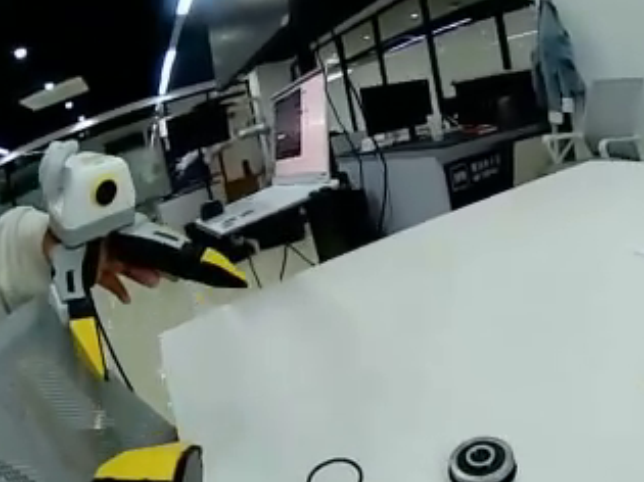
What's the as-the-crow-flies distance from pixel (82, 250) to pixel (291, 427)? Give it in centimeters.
About 23.4 centimeters.
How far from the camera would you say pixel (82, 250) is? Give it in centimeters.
About 32.9 centimeters.
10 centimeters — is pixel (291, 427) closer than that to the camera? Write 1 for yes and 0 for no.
0
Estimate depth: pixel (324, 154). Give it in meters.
About 0.877 meters.
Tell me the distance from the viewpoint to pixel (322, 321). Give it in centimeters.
About 54.7 centimeters.
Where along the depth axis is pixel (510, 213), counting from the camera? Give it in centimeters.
About 77.0 centimeters.
